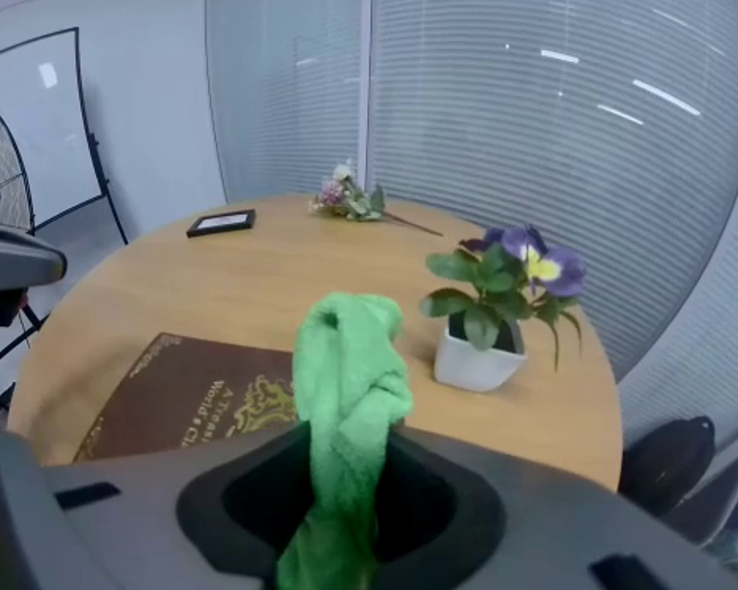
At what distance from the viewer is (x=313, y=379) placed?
0.330ft

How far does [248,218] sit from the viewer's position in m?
0.51

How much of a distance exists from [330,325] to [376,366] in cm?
2.9

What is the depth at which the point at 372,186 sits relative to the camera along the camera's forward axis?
31.55 inches

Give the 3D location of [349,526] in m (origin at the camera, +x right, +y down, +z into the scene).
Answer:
(-0.007, 0.098, 0.077)

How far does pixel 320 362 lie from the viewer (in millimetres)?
103

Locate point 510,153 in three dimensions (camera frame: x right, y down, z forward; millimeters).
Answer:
(377, -373, 538)

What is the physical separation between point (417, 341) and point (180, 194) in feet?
5.24

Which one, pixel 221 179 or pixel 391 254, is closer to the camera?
pixel 391 254

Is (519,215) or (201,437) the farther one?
(519,215)

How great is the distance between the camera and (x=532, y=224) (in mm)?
587

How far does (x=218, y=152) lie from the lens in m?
1.17

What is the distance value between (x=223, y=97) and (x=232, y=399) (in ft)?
5.10

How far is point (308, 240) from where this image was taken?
0.45 meters

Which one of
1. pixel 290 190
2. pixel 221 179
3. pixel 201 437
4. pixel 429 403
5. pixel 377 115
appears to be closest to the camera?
pixel 201 437

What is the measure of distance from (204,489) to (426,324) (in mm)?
266

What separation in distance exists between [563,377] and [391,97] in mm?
813

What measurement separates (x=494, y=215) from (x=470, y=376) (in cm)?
59.9

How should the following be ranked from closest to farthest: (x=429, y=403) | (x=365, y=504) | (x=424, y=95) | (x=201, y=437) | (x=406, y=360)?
(x=365, y=504)
(x=201, y=437)
(x=429, y=403)
(x=406, y=360)
(x=424, y=95)

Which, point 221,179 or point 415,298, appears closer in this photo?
point 415,298

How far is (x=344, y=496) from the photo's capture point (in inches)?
3.07

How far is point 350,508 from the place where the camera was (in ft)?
0.25

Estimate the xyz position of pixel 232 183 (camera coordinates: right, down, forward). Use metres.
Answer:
(-0.800, -0.672, 1.219)
